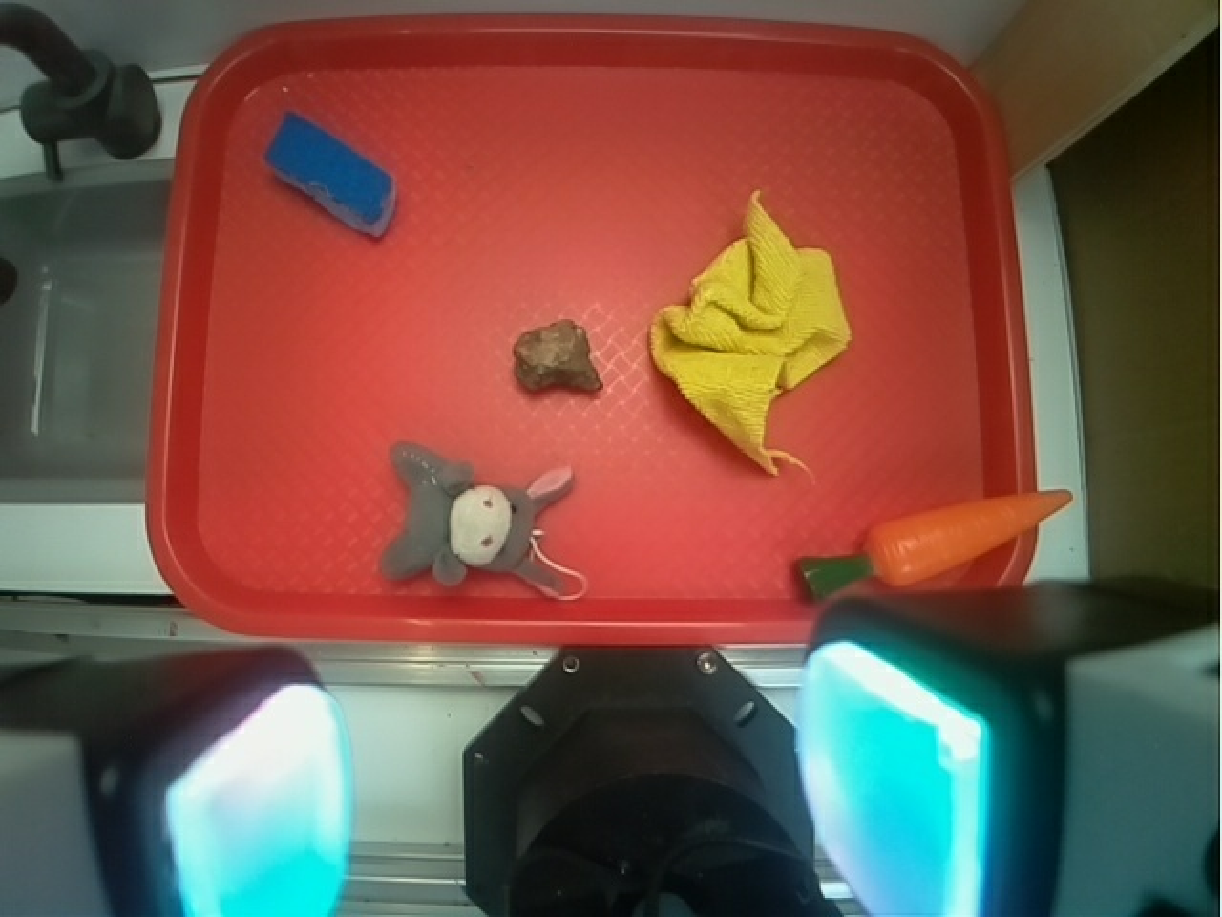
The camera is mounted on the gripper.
(1) Camera's view: is leftward or rightward the way to push the blue sponge so it ends up touching the carrot?
Solution: Rightward.
(2) If your eyes travel up the frame, which of the grey plush toy or the sink faucet is the final one they meet?
Solution: The sink faucet.
(3) To shift a zoomed-in viewing window from the carrot over to the blue sponge, would the window move right or left?
Solution: Left.
(4) If you index the photo as a matrix with rows counted from the top, does the carrot sit in an earlier row than the brown rock?
Solution: No.
(5) With image rows numbered from the top starting at zero, is the row number of the carrot larger than that of the sink faucet?
Solution: Yes.
(6) Would the brown rock have a smaller row number than the grey plush toy in an image array where row 0 is the top?
Solution: Yes.
